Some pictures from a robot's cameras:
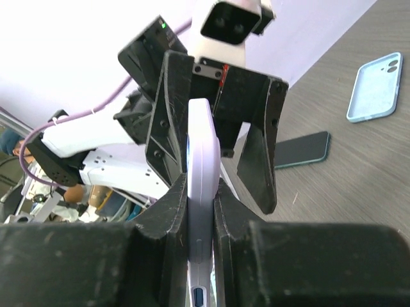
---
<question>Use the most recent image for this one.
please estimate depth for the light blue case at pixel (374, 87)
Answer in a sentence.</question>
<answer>The light blue case at pixel (374, 87) appears at a camera distance of 463 millimeters.</answer>
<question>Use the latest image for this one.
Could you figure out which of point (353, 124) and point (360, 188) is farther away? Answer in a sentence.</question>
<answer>Given point (353, 124) and point (360, 188), the farther one from the lens is point (353, 124).</answer>
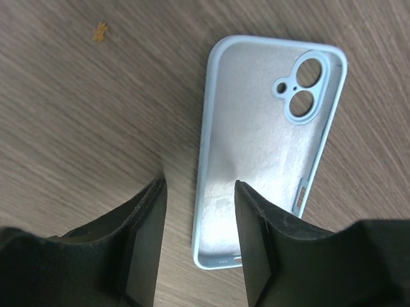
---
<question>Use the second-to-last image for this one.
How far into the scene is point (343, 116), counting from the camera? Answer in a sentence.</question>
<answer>The camera is separated from point (343, 116) by 484 millimeters.</answer>
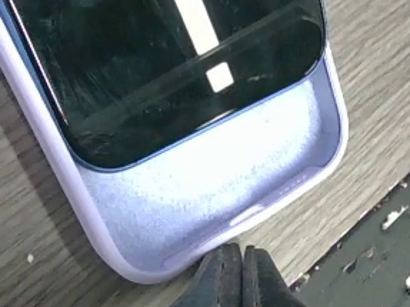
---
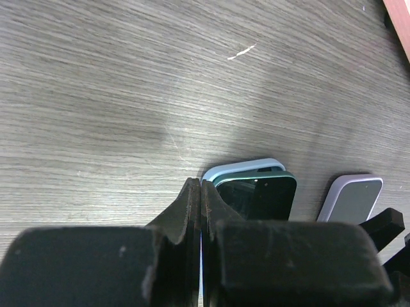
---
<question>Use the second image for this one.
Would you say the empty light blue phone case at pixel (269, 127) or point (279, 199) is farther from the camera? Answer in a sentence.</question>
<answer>Between point (279, 199) and the empty light blue phone case at pixel (269, 127), the one that lies farther from the camera is point (279, 199).</answer>
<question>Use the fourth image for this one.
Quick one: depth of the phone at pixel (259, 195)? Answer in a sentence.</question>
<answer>Looking through the camera, the phone at pixel (259, 195) is about 206 millimeters away.</answer>
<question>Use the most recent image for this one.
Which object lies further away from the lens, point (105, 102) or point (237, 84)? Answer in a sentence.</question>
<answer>Out of point (105, 102) and point (237, 84), the one further from the camera is point (237, 84).</answer>
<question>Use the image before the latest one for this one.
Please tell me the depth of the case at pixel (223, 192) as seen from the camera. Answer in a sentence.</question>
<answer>Measured from the camera, the case at pixel (223, 192) is 146 millimeters away.</answer>
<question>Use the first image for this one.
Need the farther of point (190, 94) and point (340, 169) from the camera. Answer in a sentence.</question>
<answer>Measured from the camera, the farther of point (190, 94) and point (340, 169) is point (340, 169).</answer>
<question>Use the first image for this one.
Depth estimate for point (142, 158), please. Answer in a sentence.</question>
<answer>The range from the camera to point (142, 158) is 779 millimeters.</answer>
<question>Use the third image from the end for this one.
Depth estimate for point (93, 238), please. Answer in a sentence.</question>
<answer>The depth at point (93, 238) is 64 millimeters.</answer>
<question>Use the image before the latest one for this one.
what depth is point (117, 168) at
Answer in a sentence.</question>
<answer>Relative to the camera, point (117, 168) sits at a depth of 123 millimeters.</answer>
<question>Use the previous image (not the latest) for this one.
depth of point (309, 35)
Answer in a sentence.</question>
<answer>The depth of point (309, 35) is 143 millimeters.</answer>
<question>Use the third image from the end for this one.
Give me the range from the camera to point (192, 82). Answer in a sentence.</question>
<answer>In camera coordinates, point (192, 82) has a depth of 130 millimeters.</answer>
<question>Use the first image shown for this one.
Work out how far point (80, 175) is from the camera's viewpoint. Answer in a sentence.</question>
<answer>Measured from the camera, point (80, 175) is 476 millimeters away.</answer>
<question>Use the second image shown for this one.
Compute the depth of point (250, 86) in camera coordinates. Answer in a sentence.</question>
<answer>In camera coordinates, point (250, 86) has a depth of 135 millimeters.</answer>
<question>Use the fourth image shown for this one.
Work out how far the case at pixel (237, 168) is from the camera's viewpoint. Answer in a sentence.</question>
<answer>Along the camera's viewing axis, the case at pixel (237, 168) is 200 millimeters out.</answer>
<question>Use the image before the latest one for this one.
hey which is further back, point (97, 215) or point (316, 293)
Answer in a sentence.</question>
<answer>Between point (97, 215) and point (316, 293), the one lying at greater depth is point (316, 293).</answer>
